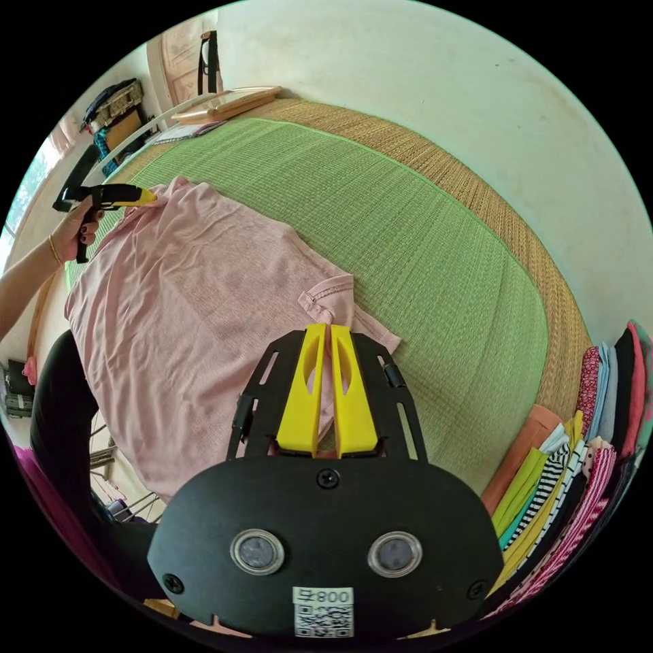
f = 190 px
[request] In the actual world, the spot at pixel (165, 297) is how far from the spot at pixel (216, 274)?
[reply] 10.6 cm
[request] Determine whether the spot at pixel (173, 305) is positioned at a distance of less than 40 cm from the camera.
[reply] yes
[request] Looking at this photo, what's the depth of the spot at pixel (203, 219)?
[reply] 31.1 cm
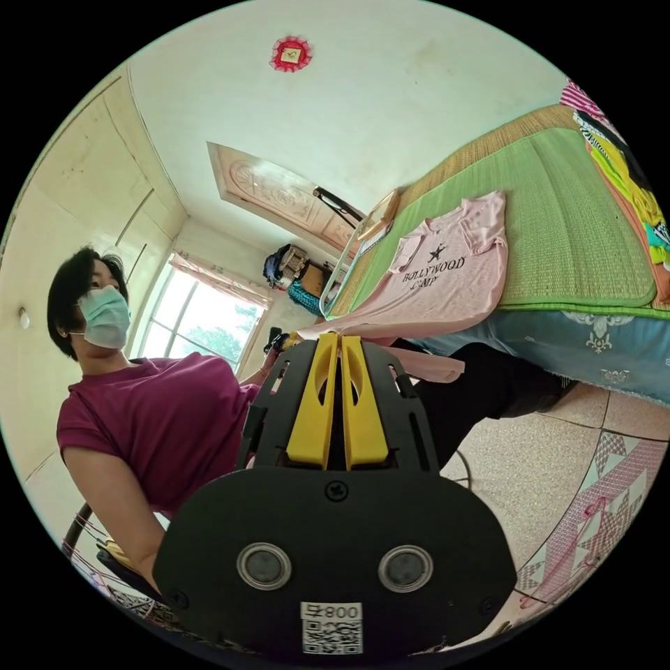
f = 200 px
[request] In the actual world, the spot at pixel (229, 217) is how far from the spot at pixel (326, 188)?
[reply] 238.1 cm
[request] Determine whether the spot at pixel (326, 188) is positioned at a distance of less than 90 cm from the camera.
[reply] no
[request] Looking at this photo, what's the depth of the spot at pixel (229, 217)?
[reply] 291.9 cm
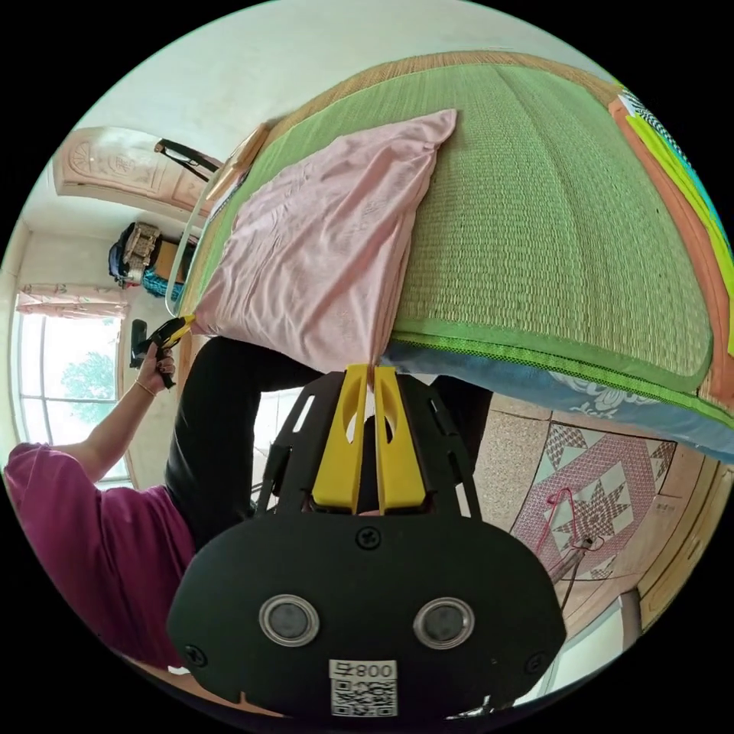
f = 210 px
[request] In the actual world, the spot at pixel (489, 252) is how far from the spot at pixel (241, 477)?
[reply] 71.3 cm
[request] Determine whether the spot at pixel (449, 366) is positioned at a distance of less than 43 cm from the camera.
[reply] yes
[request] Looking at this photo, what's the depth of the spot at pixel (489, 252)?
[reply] 19.5 cm
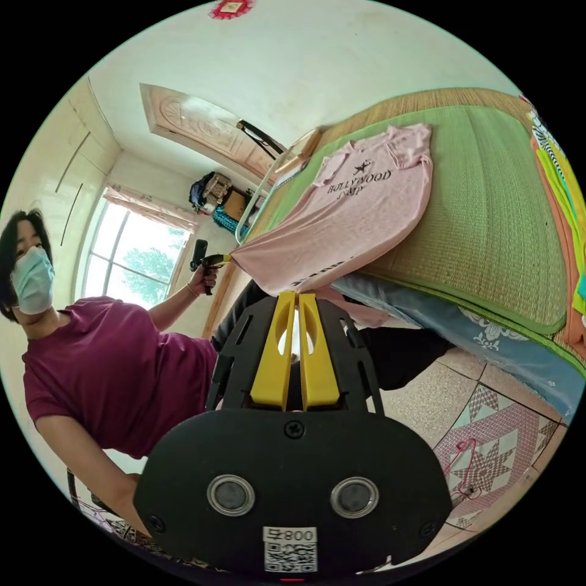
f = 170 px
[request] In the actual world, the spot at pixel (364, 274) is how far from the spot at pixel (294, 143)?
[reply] 175.2 cm
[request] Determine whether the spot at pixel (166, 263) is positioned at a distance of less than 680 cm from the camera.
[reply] yes
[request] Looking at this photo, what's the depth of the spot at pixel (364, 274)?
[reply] 46.1 cm
